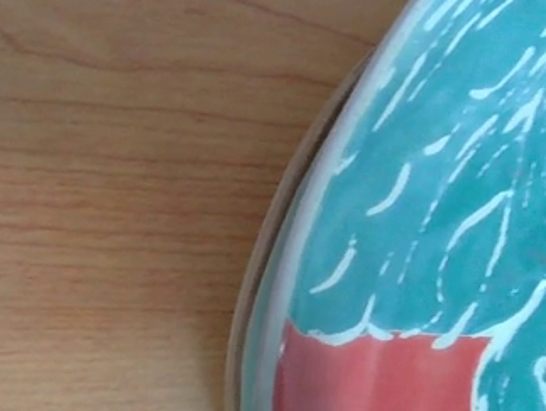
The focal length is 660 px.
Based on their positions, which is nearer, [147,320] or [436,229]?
[436,229]

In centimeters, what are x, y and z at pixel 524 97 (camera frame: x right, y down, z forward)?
(4.8, -2.1, 12.8)

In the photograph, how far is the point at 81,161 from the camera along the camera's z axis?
0.464 ft

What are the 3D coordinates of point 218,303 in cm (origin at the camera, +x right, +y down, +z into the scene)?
(-1.2, 2.3, 15.1)

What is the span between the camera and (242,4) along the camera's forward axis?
5.78 inches

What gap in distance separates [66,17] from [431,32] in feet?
0.247

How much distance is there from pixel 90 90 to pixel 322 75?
5.1 cm

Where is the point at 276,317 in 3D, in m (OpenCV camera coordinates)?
(0.001, 0.018, 0.109)

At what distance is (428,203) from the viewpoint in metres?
0.121

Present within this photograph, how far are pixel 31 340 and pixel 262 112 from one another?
7.1 centimetres

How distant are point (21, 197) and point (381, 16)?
90mm

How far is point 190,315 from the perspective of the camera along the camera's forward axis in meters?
0.149

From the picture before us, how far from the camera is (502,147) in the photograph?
12.9cm

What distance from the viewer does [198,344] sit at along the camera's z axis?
0.493 ft

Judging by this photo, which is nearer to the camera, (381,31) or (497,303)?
(497,303)

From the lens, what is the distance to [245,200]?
150 mm

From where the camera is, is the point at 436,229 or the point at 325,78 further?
the point at 325,78

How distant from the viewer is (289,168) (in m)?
0.145

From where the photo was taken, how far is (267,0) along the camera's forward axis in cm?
14.8

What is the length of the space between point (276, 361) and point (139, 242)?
0.164 feet

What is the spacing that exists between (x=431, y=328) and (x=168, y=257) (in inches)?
2.33
